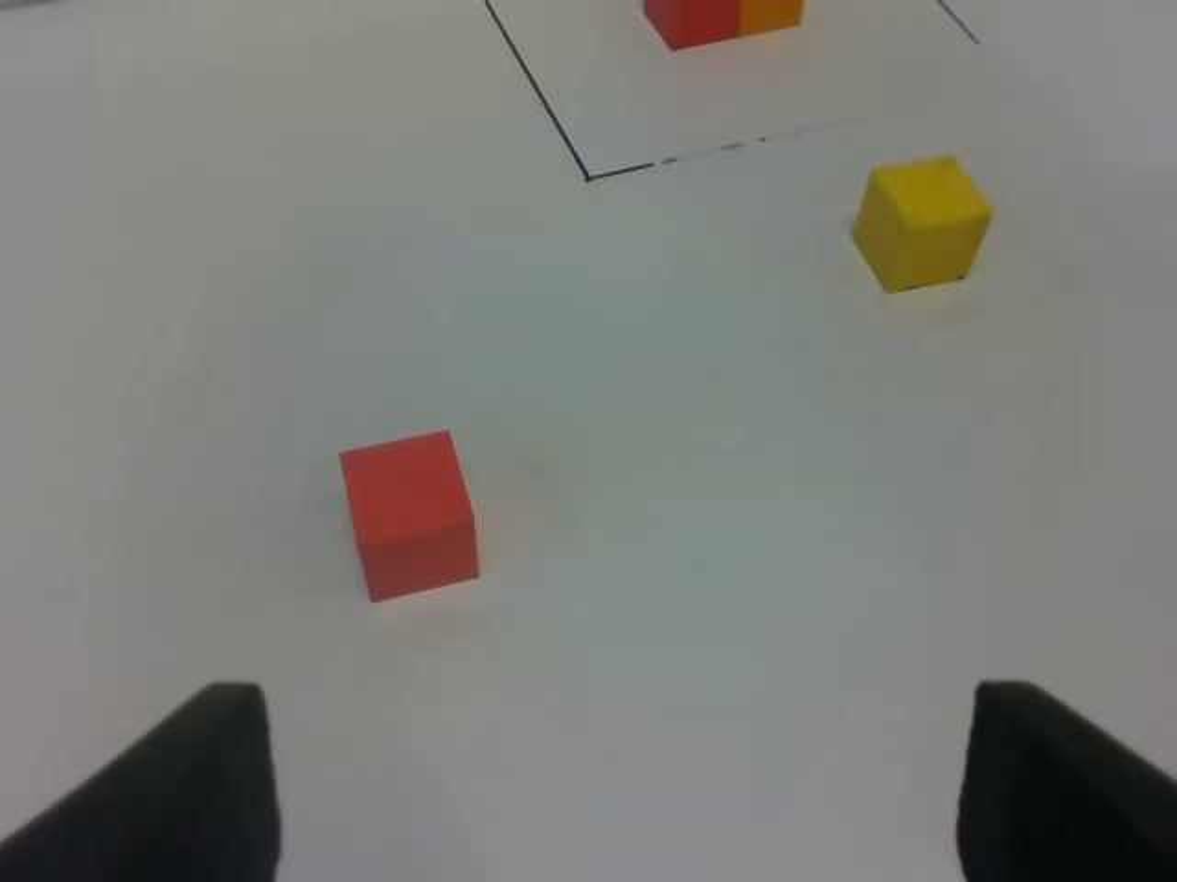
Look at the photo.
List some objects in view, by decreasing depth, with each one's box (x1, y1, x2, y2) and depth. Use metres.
yellow cube: [853, 156, 991, 292], 0.473 m
red cube: [340, 432, 478, 603], 0.379 m

